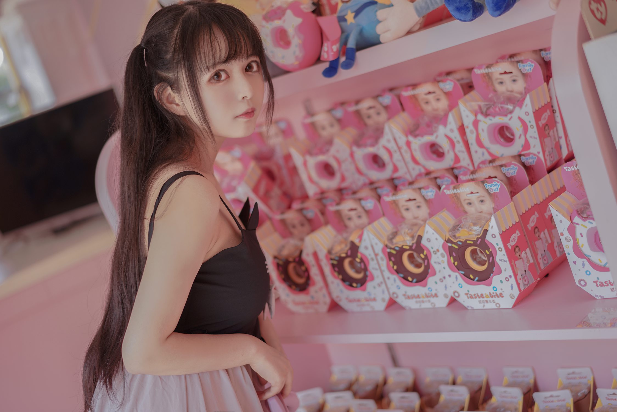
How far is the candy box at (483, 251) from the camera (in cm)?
173.0
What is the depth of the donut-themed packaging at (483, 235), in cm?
173.0
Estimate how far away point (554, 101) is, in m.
1.849
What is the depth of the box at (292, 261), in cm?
212.5
